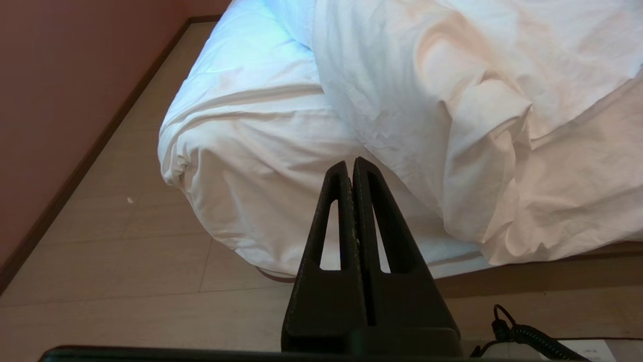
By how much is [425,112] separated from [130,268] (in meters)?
0.988

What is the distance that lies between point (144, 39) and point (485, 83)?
1.990 meters

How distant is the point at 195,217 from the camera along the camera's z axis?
1059mm

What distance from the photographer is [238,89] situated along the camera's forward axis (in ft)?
1.463

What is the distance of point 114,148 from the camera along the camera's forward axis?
135.5 centimetres

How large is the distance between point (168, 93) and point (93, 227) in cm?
82.4

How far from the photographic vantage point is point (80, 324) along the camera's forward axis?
840 millimetres

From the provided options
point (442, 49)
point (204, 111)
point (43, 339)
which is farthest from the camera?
point (43, 339)

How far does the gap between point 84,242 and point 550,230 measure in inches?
47.84

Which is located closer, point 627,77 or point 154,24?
point 627,77

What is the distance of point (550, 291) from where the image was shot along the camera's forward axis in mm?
804

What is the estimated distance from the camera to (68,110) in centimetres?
121.5

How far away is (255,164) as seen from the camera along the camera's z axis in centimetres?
44.1

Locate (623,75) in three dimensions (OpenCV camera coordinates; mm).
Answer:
(301, -109, 325)

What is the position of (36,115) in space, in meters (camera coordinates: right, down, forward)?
(-0.955, -0.229, 1.085)

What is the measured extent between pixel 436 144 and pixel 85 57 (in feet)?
5.151

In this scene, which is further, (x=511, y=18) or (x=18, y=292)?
(x=18, y=292)

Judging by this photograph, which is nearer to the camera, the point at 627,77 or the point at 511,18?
the point at 627,77

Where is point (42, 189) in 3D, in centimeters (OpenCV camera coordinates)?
(-93.6, 1.8, 108.4)

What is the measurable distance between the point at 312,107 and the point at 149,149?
1132 mm

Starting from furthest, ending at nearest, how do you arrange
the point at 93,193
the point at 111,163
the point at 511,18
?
the point at 111,163, the point at 93,193, the point at 511,18

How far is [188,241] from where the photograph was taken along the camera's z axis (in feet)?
3.271

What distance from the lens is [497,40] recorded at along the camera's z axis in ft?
1.123
